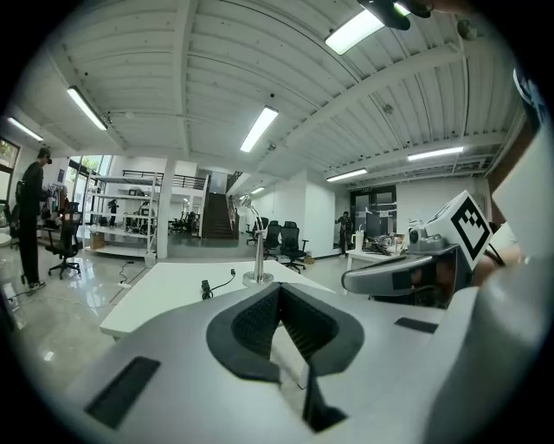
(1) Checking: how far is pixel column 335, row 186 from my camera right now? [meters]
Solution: Around 4.49 m.
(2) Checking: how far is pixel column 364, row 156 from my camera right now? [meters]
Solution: Around 2.80 m.
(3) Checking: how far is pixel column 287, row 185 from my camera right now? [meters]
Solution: Around 4.45 m.
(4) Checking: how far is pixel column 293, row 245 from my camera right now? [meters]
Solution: Around 3.22 m.
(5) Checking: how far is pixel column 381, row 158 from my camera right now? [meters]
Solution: Around 2.55 m.
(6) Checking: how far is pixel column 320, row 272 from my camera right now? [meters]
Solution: Around 2.94 m.
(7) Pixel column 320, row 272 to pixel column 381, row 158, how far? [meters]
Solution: I'd say 3.20 m.
